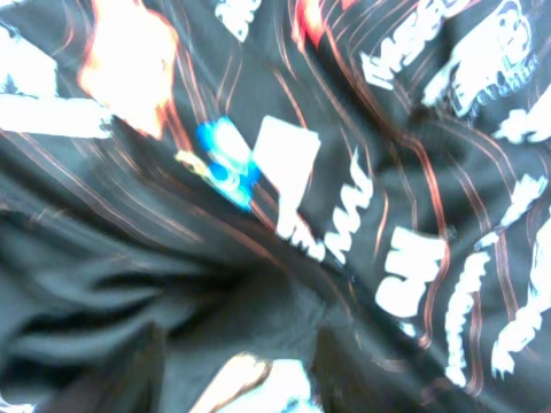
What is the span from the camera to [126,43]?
0.120m

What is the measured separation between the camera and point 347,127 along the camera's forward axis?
141 millimetres

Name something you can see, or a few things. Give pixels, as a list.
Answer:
- black tee (47,299)

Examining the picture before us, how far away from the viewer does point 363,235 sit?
0.489ft

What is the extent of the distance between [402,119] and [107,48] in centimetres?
10.8

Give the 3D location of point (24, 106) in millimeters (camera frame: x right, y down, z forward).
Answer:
(-84, -34, 116)

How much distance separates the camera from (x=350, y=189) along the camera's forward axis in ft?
0.472

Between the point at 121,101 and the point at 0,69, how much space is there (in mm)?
41

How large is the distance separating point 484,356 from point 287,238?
10.0 cm

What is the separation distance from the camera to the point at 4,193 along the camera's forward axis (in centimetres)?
11.2

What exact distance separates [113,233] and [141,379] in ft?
0.205

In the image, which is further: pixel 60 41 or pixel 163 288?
pixel 163 288

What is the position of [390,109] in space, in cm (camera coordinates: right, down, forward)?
(4.2, -3.6, 14.3)

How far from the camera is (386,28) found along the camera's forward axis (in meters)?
0.137

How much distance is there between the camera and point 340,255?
14.8cm

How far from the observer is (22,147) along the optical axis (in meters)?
0.115

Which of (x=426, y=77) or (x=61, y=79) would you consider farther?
(x=426, y=77)
